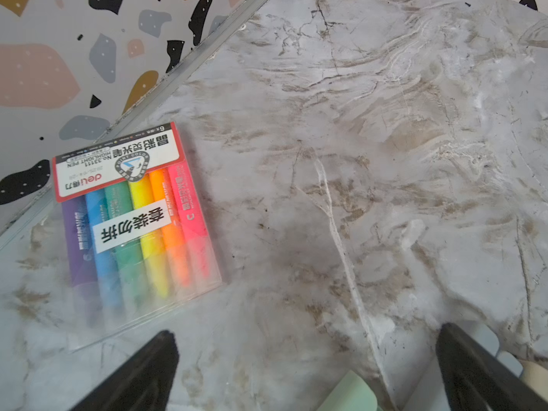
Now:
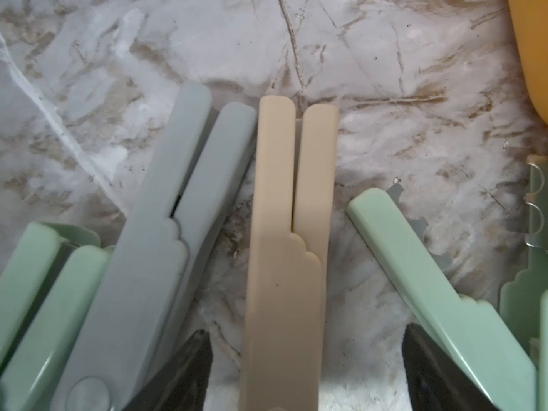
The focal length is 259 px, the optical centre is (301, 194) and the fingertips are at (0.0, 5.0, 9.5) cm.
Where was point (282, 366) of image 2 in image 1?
out of view
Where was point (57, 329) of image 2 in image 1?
out of view
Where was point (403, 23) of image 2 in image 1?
out of view
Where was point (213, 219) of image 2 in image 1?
out of view
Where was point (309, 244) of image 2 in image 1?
out of view
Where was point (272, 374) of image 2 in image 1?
out of view
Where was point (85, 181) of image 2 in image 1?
[360, 334]
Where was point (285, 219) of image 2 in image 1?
out of view
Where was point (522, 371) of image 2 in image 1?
out of view
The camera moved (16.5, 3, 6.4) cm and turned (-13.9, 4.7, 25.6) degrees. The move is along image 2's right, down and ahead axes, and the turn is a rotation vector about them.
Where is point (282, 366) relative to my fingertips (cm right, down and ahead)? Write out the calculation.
Match in image 1: out of view, so can't triangulate
Depth ≈ 9.6 cm
Right of the camera ≈ -0.7 cm
Down from the camera ≈ 6.0 cm
From the fingertips = (right, down, depth) - fingertips = (-0.7, 6.0, 9.6) - (0.0, 5.0, 9.5) = (-0.7, 1.0, 0.1) cm
Between the fingers? yes
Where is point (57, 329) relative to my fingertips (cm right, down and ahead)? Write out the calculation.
Match in image 1: out of view, so can't triangulate
Depth ≈ 10.2 cm
Right of the camera ≈ -9.6 cm
Down from the camera ≈ 5.0 cm
From the fingertips = (right, down, depth) - fingertips = (-9.6, 5.0, 10.2) - (0.0, 5.0, 9.5) = (-9.6, 0.0, 0.7) cm
Between the fingers? no
